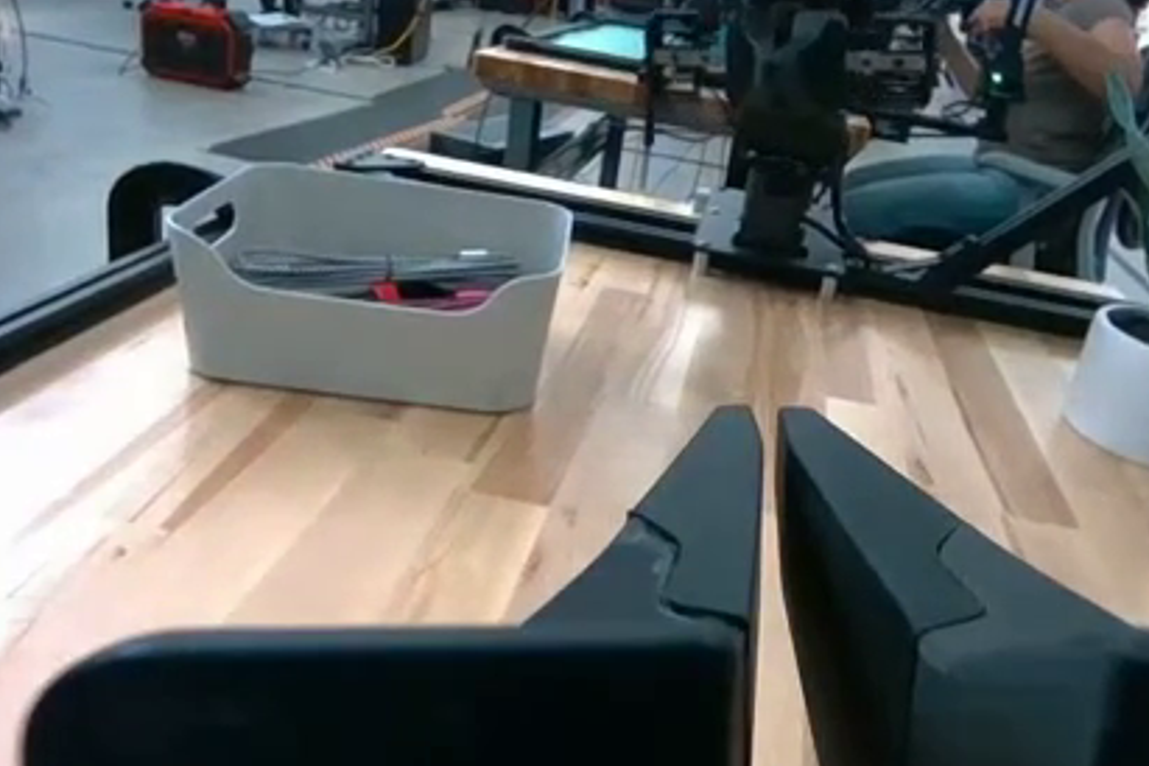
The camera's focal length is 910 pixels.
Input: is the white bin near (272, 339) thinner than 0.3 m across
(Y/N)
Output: Y.
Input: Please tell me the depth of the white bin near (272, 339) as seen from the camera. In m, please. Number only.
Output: 0.449
